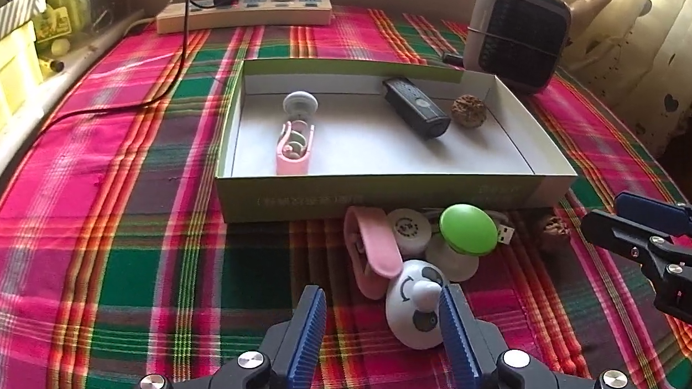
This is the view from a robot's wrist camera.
The way the box at (367,159) must go, vertically in the frame, to land at the green cap at (468,229) is down.
Relative to the green cap at (468,229), the white toy at (413,294) is, in the camera's directions, 1.2 inches left, 1.1 inches down and 0.9 inches back.
The way the pink clip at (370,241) must go, vertically in the frame, to land at the box at (367,159) is up.
